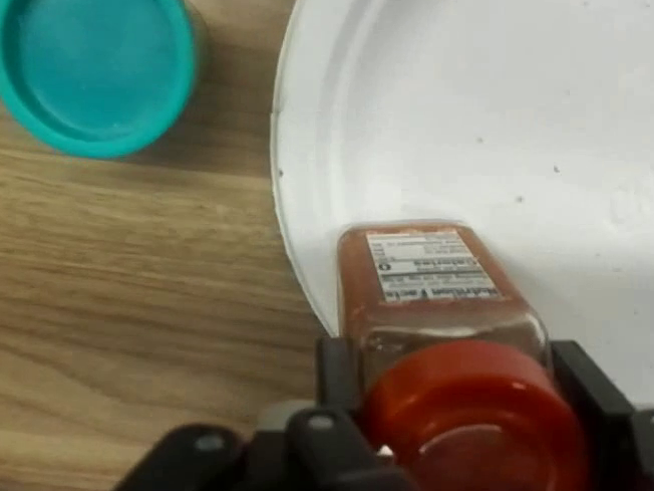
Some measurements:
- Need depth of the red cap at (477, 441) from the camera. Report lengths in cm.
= 13.0
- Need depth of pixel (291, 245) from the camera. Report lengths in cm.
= 22.9
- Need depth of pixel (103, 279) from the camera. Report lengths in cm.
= 25.1
